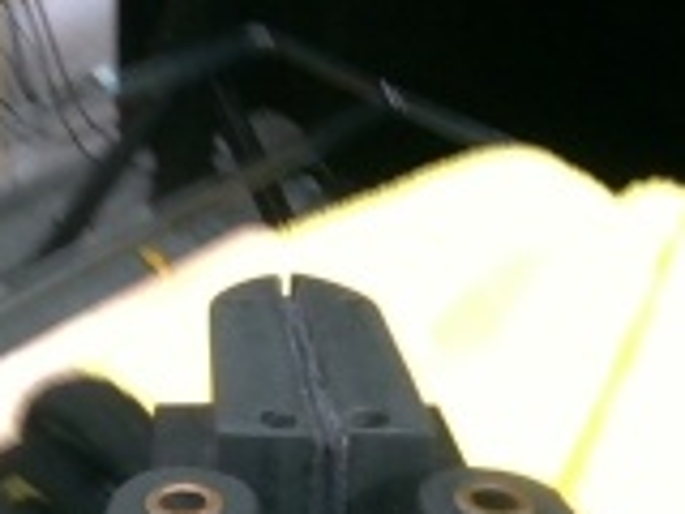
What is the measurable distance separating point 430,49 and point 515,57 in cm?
14.3

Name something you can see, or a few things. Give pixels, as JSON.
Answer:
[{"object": "towel", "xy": [541, 276]}]

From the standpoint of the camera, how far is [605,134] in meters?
1.33

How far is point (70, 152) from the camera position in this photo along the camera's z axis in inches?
71.49

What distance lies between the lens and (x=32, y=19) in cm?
171.2

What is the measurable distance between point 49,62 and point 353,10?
0.69 metres

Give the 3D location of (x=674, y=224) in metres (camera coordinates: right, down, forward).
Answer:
(0.062, -0.006, 0.191)

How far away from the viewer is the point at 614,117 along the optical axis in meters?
1.32

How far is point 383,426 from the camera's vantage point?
0.08 metres

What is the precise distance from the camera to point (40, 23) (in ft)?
5.82

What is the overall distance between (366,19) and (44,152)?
706mm

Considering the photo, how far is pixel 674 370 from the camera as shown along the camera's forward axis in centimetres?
16.7

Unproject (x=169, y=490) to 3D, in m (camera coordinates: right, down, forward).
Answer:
(-0.013, 0.018, 0.069)

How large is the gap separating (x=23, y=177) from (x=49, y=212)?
4.69 inches

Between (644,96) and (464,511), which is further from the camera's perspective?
(644,96)

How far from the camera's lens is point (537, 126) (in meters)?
1.40

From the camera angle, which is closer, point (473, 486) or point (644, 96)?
point (473, 486)
